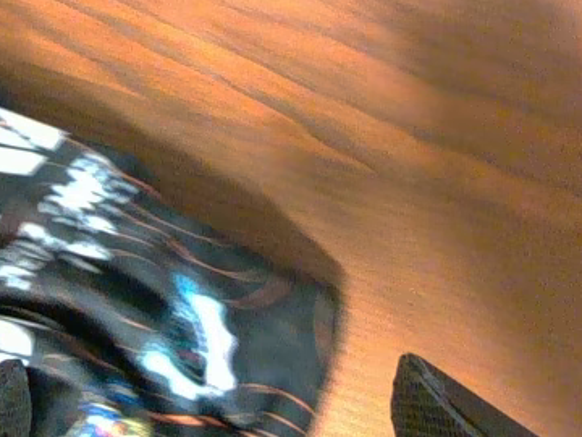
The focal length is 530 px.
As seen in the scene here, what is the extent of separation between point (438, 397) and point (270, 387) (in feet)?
0.357

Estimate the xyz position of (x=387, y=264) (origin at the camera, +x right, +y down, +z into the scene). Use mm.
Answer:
(39, 19, 231)

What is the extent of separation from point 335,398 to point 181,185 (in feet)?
0.358

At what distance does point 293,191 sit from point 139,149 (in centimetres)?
6.9

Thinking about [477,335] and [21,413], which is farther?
[477,335]

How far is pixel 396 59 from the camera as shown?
241 mm

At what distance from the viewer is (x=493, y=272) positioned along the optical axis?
0.780 ft

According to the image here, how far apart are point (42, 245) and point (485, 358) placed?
0.185 metres

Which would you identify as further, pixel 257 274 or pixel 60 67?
pixel 60 67

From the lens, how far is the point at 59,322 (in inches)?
6.89

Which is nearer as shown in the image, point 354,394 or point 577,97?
point 354,394

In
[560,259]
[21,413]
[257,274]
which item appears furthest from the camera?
[560,259]

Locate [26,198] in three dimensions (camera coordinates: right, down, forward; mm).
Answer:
(-100, -8, 185)

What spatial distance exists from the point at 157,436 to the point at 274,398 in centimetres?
4.1

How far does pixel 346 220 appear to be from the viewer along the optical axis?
230 millimetres

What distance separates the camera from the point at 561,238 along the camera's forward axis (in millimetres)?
244

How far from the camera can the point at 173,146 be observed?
0.222 m

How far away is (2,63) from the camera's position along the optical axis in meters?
0.213

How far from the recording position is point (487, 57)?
0.247 m

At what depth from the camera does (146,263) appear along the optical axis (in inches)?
7.37

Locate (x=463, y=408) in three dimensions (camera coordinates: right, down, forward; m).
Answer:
(0.024, 0.027, 0.080)

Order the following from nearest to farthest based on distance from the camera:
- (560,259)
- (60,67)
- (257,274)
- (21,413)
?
(21,413)
(257,274)
(60,67)
(560,259)
